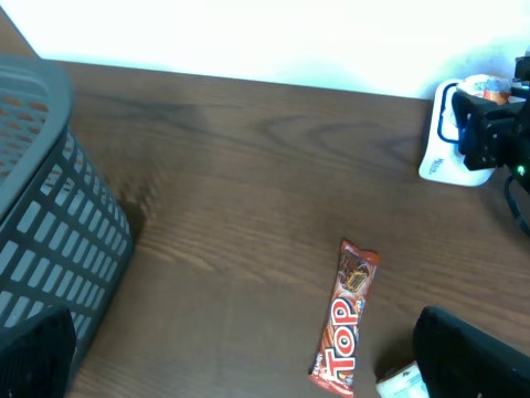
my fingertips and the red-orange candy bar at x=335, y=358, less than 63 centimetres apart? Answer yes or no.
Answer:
yes
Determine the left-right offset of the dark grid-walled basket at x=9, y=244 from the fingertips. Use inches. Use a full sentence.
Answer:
I need to move sideways to line up with the dark grid-walled basket at x=9, y=244, and the move is 7.1 inches left.
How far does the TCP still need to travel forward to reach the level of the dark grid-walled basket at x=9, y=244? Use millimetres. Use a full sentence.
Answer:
Only counting the approach direction, the dark grid-walled basket at x=9, y=244 is forward of the fingertip plane by 163 millimetres.
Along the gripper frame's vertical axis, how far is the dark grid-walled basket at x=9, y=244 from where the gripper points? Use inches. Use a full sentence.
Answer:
The gripper's vertical error to the dark grid-walled basket at x=9, y=244, expressed in its own frame, is 3.2 inches down.
